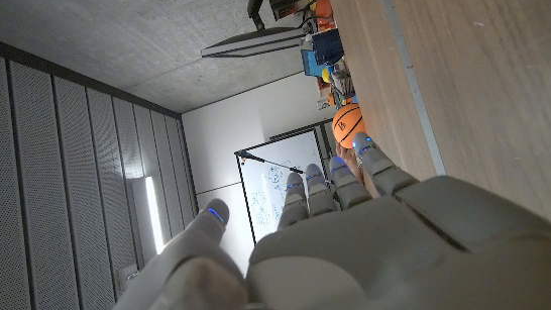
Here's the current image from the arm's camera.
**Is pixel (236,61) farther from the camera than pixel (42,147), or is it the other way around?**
pixel (236,61)

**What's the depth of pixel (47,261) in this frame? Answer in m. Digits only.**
1.12

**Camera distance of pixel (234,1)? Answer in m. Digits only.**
1.30

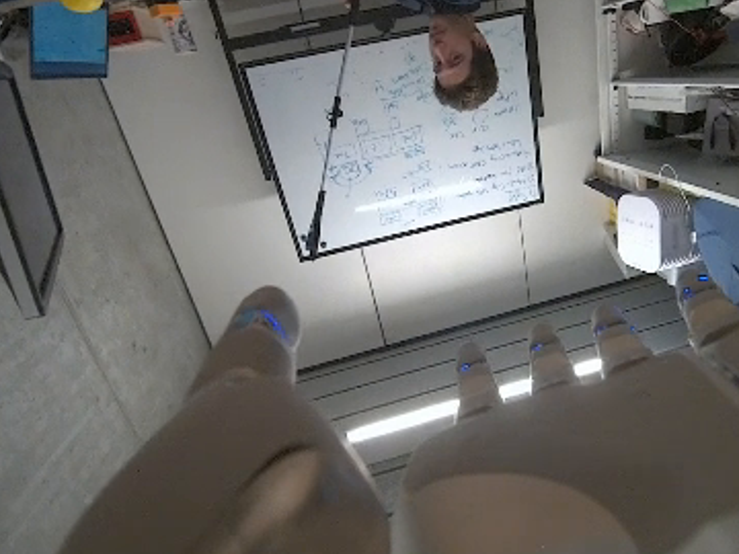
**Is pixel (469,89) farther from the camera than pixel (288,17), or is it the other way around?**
pixel (288,17)

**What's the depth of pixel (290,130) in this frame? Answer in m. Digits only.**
1.98

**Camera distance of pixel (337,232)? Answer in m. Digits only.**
2.15

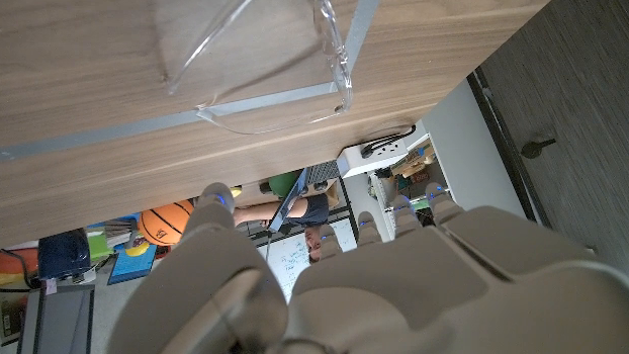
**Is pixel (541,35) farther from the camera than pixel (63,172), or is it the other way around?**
pixel (541,35)

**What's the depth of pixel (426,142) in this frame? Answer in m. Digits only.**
1.47

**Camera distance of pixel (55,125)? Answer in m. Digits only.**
0.19

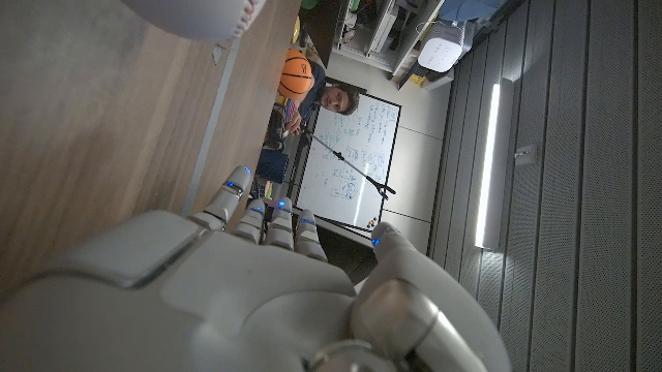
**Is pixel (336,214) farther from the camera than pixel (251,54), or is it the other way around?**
pixel (336,214)

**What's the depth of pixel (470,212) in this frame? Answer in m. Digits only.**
1.93

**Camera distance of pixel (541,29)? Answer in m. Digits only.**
1.64

